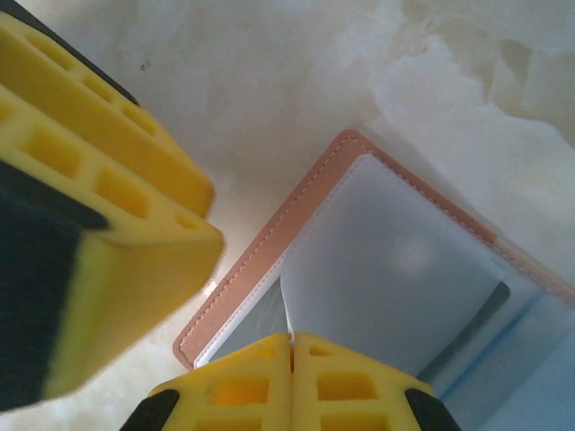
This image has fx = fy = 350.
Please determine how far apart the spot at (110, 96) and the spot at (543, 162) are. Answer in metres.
~0.12 m

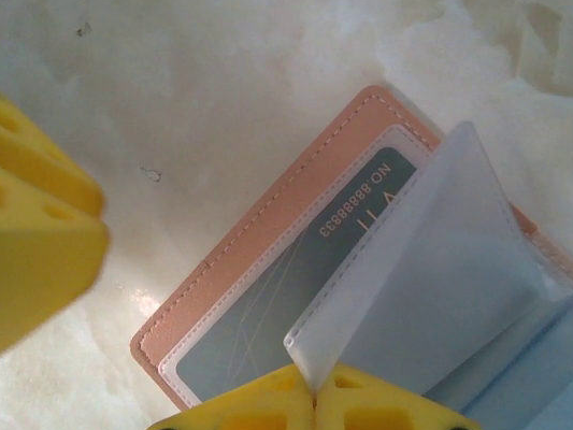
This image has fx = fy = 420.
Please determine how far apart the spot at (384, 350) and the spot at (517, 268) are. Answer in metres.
~0.04 m

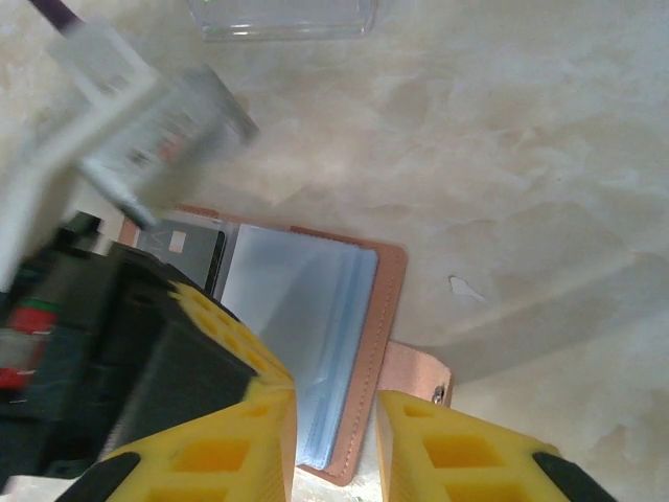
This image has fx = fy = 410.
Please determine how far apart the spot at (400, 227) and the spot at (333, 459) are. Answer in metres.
~0.10 m

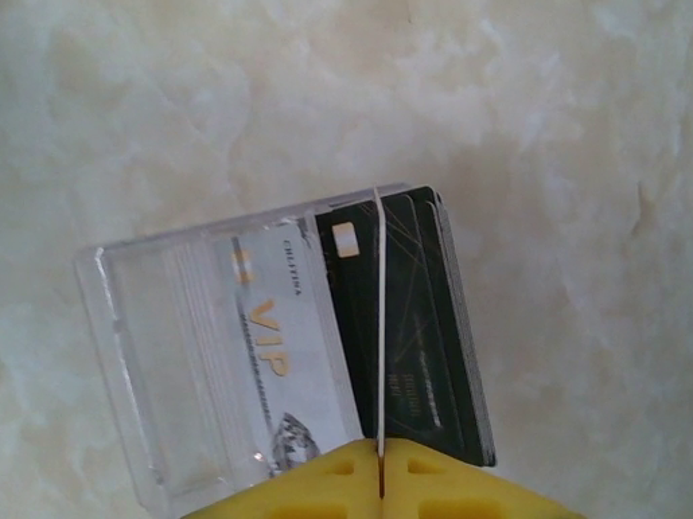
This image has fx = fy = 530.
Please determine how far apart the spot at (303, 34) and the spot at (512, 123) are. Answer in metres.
~0.10 m

